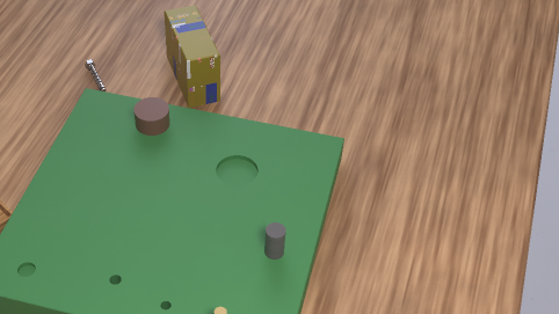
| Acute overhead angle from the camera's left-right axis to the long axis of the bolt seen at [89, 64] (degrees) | 64° |
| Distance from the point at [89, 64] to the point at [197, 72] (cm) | 11cm |
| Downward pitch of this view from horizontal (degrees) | 46° |
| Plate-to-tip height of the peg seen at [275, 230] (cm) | 2cm |
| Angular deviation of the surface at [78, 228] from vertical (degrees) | 90° |
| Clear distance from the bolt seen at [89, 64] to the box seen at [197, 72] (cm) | 6cm |
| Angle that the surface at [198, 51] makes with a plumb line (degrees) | 89° |
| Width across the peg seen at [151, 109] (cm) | 3cm |
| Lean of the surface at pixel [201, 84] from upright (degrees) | 0° |
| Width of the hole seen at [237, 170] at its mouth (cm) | 3cm |
